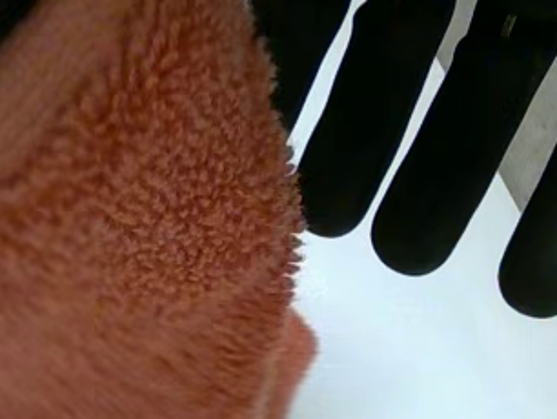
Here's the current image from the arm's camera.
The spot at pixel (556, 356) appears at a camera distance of 0.549 m.
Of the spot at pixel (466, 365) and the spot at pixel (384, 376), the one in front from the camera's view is the spot at pixel (384, 376).
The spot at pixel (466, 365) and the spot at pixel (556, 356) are 0.137 m apart.
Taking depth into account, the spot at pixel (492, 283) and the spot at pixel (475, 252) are 0.027 m apart.
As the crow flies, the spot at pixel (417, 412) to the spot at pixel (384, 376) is 0.029 m.
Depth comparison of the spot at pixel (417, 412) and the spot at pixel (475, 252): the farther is the spot at pixel (475, 252).
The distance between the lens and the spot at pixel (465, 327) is 0.478 m.
